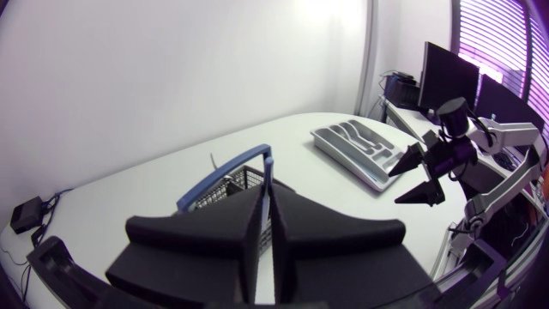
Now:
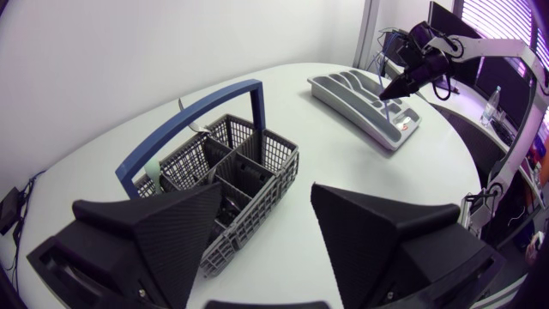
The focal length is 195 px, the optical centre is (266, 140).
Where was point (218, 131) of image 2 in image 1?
[237, 177]
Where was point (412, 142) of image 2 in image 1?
[398, 183]
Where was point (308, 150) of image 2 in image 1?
[307, 193]
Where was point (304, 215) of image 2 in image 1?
hidden
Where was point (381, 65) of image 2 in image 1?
[382, 108]
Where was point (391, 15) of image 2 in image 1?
[393, 58]
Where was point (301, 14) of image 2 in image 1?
[306, 68]
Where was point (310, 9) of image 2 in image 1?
[315, 63]
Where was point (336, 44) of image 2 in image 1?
[339, 92]
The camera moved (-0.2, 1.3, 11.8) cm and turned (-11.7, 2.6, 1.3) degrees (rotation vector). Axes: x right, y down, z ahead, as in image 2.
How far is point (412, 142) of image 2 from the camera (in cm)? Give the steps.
In image 1: (398, 183)
Lens distortion: too large to triangulate
Depth ≈ 47.9 cm
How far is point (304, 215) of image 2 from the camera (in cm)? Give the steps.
In image 1: hidden, so can't triangulate
Depth ≈ 32.9 cm
